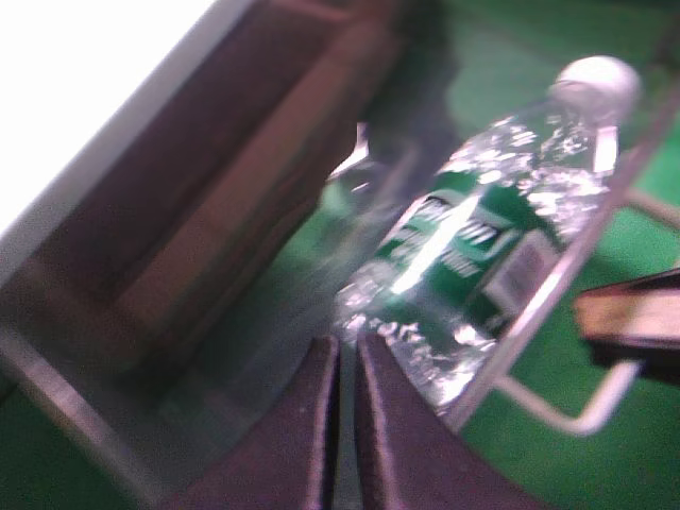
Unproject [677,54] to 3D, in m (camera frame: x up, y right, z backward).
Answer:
(0.171, 0.316, -0.493)

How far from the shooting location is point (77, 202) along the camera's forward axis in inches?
8.02

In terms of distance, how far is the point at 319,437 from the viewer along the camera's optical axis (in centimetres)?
7.8

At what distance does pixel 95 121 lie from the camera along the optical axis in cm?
19.8

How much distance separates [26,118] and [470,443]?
0.349 m

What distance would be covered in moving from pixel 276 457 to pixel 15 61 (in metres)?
0.230

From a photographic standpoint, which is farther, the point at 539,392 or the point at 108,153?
the point at 539,392

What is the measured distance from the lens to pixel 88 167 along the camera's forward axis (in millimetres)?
202

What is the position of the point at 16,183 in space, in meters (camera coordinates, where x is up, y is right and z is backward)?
(0.020, -0.117, -0.192)

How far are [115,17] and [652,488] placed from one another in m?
0.427

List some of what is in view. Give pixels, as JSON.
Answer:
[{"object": "drawer", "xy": [214, 203]}, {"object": "water bottle", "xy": [482, 255]}]

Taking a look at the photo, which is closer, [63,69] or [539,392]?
[63,69]

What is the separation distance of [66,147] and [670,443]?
1.353 ft

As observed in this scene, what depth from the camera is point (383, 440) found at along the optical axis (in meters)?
0.077

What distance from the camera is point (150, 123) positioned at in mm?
216

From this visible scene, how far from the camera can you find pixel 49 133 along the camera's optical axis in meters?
0.201

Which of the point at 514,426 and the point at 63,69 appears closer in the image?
the point at 63,69

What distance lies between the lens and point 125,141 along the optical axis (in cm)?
21.0
